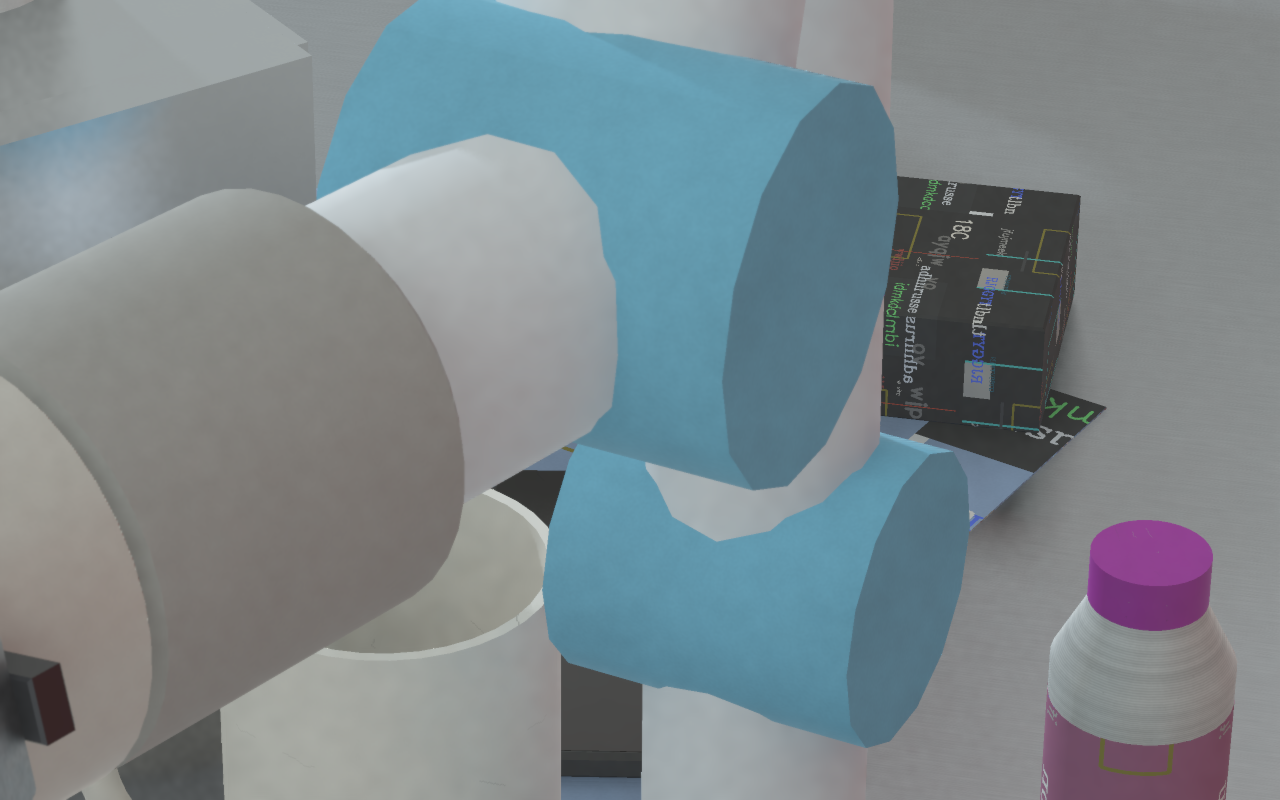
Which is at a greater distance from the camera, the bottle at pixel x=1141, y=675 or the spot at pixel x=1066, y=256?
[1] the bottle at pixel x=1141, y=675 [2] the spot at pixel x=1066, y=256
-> [2] the spot at pixel x=1066, y=256
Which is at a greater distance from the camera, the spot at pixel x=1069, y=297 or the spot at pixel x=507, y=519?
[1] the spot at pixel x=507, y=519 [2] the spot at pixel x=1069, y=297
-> [2] the spot at pixel x=1069, y=297
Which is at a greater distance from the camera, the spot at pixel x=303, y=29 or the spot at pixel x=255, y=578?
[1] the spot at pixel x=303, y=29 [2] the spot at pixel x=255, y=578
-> [1] the spot at pixel x=303, y=29
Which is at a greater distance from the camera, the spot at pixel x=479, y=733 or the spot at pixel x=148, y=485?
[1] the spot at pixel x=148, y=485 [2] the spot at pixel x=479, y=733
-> [2] the spot at pixel x=479, y=733
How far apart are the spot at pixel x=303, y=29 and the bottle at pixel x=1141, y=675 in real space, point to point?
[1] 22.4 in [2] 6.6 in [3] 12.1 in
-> [1] 22.4 in
